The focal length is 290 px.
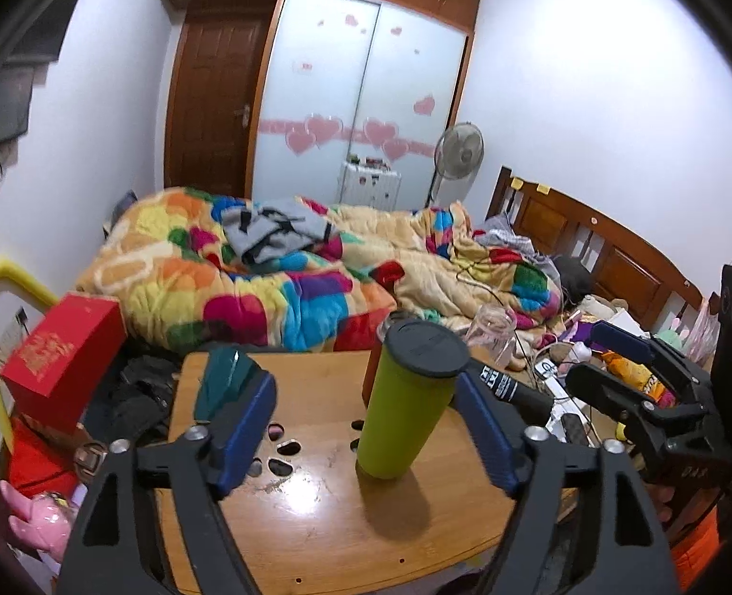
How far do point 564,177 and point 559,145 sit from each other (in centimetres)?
19.8

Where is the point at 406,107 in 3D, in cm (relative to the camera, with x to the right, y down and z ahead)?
(31.2, -147.3, 191.5)

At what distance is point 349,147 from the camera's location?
6.593 ft

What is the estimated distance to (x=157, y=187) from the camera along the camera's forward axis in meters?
2.118

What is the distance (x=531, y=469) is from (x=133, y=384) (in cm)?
63.2

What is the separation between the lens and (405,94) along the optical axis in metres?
1.850

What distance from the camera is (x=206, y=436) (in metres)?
0.075

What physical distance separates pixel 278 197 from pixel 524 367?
1996 mm

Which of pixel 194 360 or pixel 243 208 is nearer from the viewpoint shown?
pixel 194 360

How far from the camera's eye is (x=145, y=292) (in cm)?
46.3

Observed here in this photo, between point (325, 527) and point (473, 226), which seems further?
point (473, 226)

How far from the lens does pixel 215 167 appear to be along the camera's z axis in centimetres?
225.0

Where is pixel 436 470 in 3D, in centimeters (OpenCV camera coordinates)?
(8.3, 20.2, 29.3)

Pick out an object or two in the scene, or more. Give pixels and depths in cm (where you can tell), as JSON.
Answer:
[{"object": "red box", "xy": [62, 352]}, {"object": "lime-green cup", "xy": [405, 408], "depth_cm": 20.0}, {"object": "round wooden table", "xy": [319, 513], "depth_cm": 22.8}]

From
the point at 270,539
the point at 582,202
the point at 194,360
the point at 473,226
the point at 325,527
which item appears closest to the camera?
the point at 270,539

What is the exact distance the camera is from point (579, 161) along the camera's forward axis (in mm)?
1075

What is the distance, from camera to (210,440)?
0.244ft

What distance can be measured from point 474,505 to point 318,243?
2.497 ft
